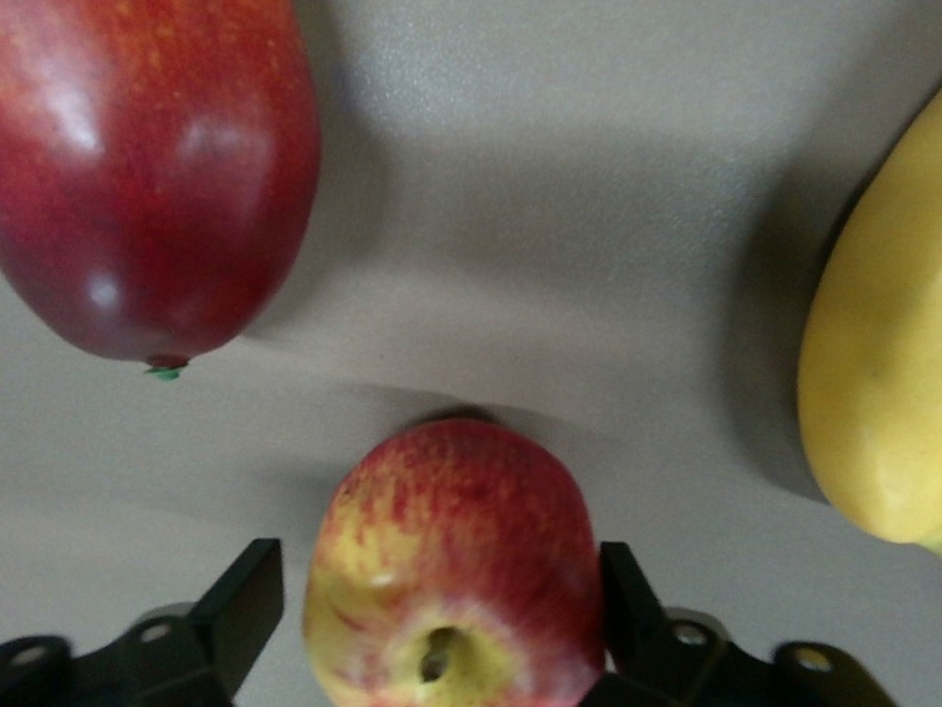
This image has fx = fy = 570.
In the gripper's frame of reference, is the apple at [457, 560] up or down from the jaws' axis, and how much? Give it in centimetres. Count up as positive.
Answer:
2.6
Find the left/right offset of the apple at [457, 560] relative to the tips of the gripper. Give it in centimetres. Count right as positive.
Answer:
0.7
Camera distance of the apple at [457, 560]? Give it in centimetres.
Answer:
11.5
